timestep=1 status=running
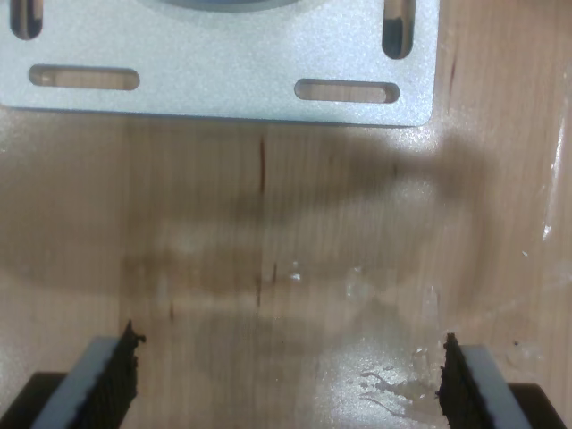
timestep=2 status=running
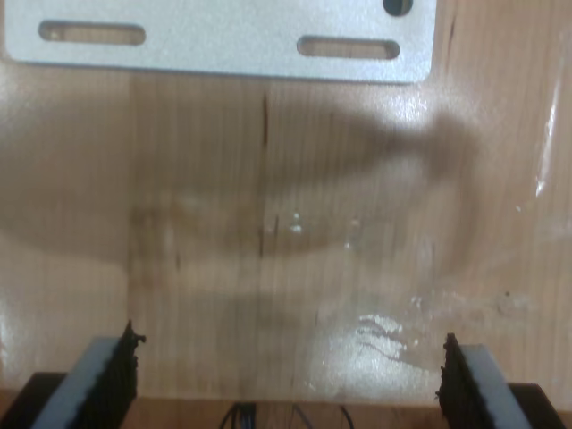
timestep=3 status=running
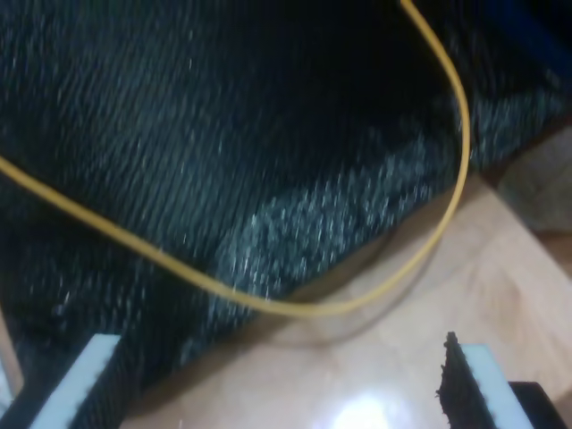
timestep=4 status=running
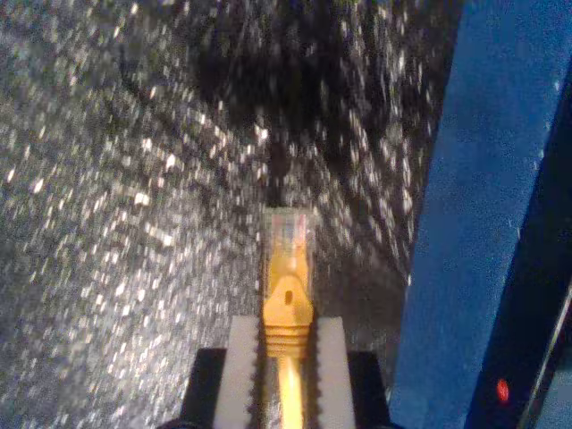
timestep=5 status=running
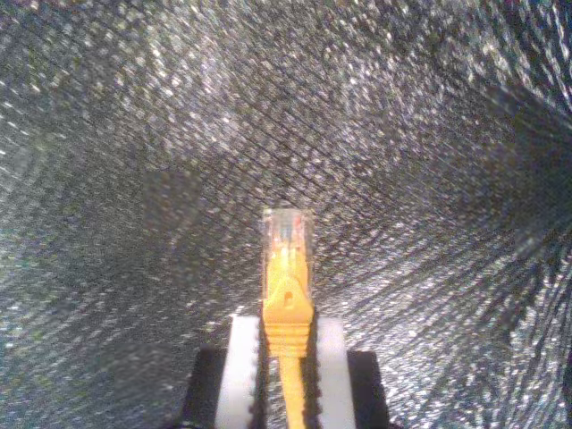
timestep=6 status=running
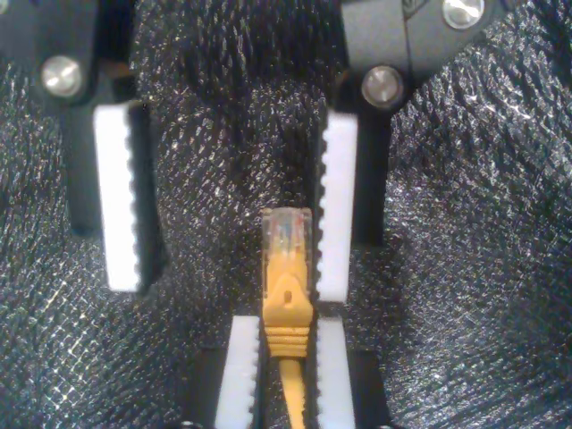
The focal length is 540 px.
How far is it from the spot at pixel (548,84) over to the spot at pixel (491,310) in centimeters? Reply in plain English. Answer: In the real scene, the spot at pixel (548,84) and the spot at pixel (491,310) are separated by 15.9 cm, point to point.
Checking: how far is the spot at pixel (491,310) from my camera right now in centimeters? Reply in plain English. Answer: The camera sees the spot at pixel (491,310) at a depth of 36.8 cm.
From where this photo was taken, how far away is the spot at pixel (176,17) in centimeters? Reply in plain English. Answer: The spot at pixel (176,17) lies at roughly 40.1 cm from the camera.
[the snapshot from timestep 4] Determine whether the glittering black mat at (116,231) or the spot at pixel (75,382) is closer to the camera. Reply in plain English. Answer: Comparing the glittering black mat at (116,231) and the spot at pixel (75,382), the smaller distance from the camera belongs to the glittering black mat at (116,231).
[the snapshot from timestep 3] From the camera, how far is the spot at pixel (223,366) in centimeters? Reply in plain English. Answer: The z-distance from the camera to the spot at pixel (223,366) is 41.8 cm.
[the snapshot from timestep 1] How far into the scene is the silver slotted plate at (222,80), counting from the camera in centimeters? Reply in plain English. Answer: The camera sees the silver slotted plate at (222,80) at a depth of 16.1 cm.
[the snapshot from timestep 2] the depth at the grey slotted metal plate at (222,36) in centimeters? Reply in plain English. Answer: The distance from the camera to the grey slotted metal plate at (222,36) is 16.5 cm.
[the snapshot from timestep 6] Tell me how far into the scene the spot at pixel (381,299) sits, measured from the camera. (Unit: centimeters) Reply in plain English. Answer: The distance from the camera to the spot at pixel (381,299) is 37.5 cm.
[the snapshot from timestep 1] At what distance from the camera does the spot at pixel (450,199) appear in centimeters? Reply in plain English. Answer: Along the camera's viewing axis, the spot at pixel (450,199) is 17.3 cm out.
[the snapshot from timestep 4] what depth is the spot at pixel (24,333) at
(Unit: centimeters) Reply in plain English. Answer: The depth of the spot at pixel (24,333) is 20.1 cm.
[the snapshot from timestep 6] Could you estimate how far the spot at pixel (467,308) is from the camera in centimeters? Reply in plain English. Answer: The distance between the camera and the spot at pixel (467,308) comes out to 37.0 cm.
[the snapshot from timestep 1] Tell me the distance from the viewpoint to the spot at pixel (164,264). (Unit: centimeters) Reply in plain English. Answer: Looking through the camera, the spot at pixel (164,264) is about 17.2 cm away.
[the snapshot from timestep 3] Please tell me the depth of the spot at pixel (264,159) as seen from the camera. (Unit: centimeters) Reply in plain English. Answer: The spot at pixel (264,159) lies at roughly 42.8 cm from the camera.
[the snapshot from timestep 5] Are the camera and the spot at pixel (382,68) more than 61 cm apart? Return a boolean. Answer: false
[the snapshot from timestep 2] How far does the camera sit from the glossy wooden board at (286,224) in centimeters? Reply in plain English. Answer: The glossy wooden board at (286,224) has a depth from the camera of 18.1 cm.
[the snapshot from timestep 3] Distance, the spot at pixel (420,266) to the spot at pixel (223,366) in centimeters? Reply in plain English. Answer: The estimated distance from the spot at pixel (223,366) to the spot at pixel (420,266) is 17.7 cm.
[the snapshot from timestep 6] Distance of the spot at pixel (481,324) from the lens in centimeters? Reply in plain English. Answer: The spot at pixel (481,324) sits 36.8 cm from the camera.
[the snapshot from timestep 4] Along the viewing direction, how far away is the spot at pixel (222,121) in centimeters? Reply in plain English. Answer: The spot at pixel (222,121) sits 17.3 cm from the camera.
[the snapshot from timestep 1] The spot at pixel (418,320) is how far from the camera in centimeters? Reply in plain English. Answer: The distance between the camera and the spot at pixel (418,320) comes out to 17.8 cm.
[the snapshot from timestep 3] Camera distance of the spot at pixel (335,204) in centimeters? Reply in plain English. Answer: Along the camera's viewing axis, the spot at pixel (335,204) is 41.2 cm out.
